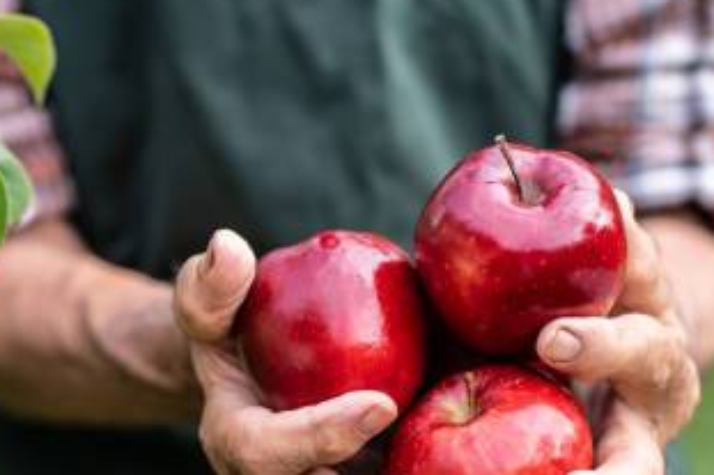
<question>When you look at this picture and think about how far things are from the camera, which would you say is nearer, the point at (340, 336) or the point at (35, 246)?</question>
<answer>The point at (340, 336)</answer>
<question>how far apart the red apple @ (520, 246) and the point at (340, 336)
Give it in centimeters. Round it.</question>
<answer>7 cm</answer>
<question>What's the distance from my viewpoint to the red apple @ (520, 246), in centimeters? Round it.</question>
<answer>99 cm</answer>
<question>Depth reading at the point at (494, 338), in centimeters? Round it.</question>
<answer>101 cm</answer>
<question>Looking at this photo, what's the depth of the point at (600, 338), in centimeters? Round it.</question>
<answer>96 cm</answer>
